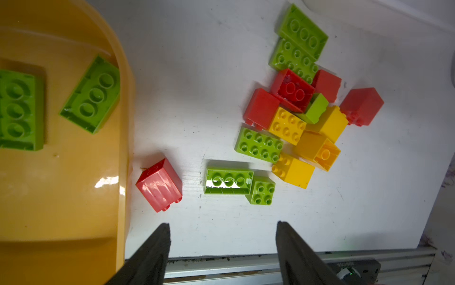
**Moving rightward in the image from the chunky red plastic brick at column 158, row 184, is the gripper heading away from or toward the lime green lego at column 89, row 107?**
away from

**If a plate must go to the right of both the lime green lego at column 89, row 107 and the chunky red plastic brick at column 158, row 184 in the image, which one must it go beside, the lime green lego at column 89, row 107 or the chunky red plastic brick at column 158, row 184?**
the chunky red plastic brick

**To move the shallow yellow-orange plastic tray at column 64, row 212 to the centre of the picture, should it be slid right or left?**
right

